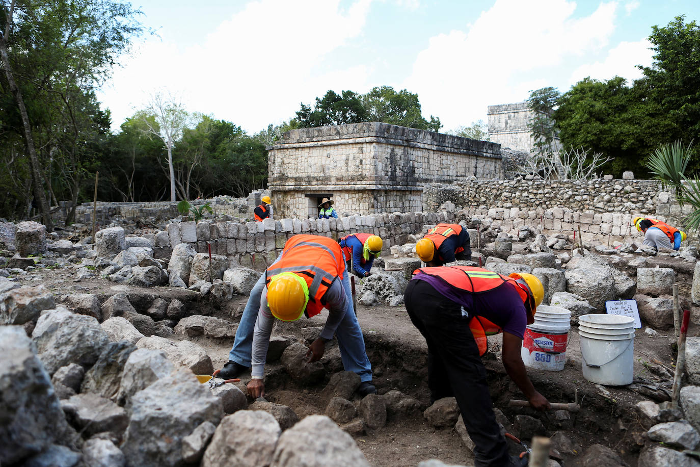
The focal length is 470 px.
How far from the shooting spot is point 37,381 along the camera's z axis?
167 centimetres

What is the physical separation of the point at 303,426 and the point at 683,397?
307 cm

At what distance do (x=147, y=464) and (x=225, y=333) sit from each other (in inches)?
137

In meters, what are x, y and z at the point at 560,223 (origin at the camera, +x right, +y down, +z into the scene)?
(6.99, -0.33, 15.66)

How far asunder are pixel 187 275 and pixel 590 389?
19.2 ft

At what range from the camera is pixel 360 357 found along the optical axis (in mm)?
4312

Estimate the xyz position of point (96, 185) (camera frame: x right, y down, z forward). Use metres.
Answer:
(-5.51, -1.03, 10.23)

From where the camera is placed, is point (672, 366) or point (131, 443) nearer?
point (131, 443)

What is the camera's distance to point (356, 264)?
25.1 ft

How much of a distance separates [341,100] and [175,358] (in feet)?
111

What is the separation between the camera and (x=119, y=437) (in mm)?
2141

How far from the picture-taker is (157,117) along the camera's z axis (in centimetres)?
3425

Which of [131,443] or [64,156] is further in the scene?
[64,156]

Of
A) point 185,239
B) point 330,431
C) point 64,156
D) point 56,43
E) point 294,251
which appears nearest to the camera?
point 330,431

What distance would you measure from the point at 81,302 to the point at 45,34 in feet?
40.1

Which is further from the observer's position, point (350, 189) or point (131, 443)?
point (350, 189)

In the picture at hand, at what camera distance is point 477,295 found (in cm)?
334

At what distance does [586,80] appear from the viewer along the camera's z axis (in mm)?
23828

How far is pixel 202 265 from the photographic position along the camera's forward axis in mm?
7418

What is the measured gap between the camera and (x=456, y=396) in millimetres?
3236

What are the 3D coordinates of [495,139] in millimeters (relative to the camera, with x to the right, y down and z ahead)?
(11583, -7445, 37594)

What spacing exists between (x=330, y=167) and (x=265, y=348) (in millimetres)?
15442

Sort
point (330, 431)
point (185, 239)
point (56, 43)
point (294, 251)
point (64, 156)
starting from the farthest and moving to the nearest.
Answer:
point (64, 156)
point (56, 43)
point (185, 239)
point (294, 251)
point (330, 431)
